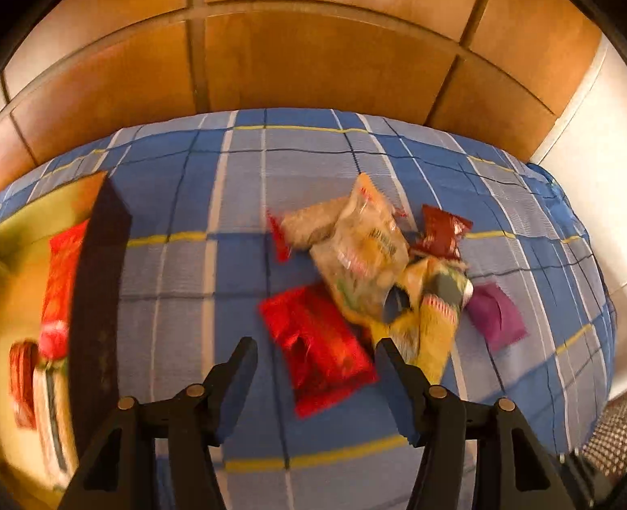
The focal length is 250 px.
What's the depth of the point at (374,117) in this frame, in cm? Digits only.
Answer:
31.9
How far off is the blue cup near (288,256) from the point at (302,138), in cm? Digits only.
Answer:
Not visible.
Where along the depth axis is the point at (254,396), counting from the camera, in cm? Digits only.
Answer:
12.7
